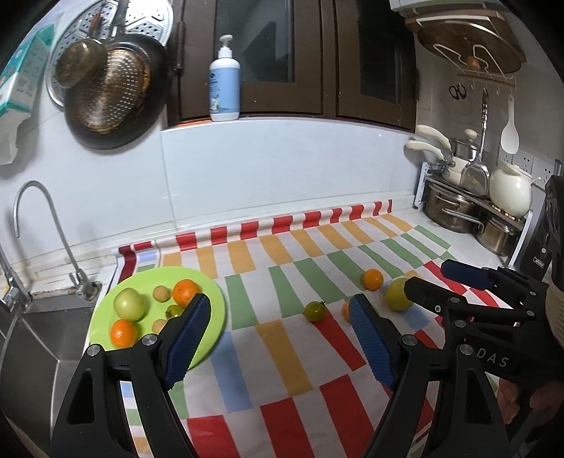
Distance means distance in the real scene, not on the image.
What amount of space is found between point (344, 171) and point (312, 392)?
47.5 centimetres

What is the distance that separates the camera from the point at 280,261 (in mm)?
401

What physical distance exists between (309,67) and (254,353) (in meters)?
0.591

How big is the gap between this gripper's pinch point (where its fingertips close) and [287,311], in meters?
0.180

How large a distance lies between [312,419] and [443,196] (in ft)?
2.105

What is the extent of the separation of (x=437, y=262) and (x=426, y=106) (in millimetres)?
547

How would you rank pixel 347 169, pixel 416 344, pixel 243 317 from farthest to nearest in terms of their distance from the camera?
pixel 347 169
pixel 243 317
pixel 416 344

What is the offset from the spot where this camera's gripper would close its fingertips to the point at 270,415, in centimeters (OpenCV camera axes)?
(-0.9, 14.5, 3.7)

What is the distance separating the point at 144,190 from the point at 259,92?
0.323 metres

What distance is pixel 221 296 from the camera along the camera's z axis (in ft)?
0.972

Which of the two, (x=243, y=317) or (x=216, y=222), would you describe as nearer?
(x=243, y=317)

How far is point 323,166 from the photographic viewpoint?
18.73 inches

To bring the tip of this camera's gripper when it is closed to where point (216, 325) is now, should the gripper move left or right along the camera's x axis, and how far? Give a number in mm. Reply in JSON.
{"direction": "left", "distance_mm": 80}

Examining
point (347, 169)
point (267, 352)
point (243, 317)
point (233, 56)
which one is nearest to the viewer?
point (267, 352)

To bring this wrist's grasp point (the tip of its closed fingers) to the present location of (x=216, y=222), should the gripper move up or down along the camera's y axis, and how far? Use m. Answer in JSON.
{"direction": "up", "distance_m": 0.071}

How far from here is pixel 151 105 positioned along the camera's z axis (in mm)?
268

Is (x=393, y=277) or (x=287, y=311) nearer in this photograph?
(x=287, y=311)

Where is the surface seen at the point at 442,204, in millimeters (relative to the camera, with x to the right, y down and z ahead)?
(484, -105, 505)

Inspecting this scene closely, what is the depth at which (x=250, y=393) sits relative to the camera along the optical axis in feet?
0.622

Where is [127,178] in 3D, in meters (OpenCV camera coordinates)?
(-0.295, -0.118, 0.334)

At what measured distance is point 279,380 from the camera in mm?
206

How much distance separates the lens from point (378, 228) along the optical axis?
515 millimetres

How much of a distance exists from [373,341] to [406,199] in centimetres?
67.9

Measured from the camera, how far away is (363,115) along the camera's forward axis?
508 millimetres

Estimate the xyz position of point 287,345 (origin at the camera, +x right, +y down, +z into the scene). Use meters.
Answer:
(0.010, 0.132, 0.247)

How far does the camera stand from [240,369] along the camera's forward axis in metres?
0.216
